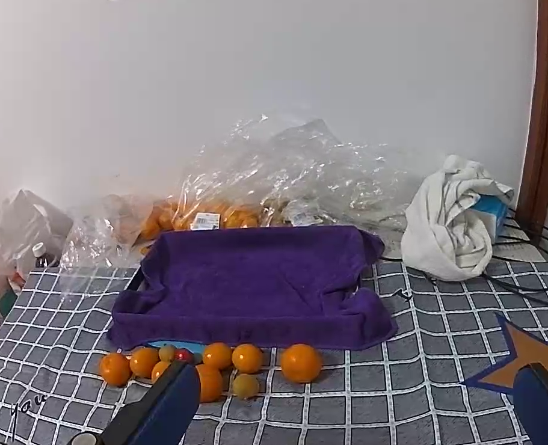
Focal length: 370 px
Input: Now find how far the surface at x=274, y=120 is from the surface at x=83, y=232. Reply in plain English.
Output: Estimated: 16.1 in.
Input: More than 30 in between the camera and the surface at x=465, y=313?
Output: No.
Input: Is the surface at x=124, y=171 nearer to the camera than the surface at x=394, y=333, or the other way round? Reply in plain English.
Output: I'd say the surface at x=394, y=333.
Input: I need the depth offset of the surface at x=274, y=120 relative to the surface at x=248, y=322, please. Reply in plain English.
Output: That's about 10.3 in.
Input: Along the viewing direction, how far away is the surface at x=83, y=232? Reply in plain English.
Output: Depth: 24.8 in.
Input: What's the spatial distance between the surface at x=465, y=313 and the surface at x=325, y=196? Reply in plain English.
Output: My estimate is 12.6 in.
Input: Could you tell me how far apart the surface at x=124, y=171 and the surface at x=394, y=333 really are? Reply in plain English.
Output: Close to 25.2 in.
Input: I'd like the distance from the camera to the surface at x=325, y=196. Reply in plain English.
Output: About 25.4 in.
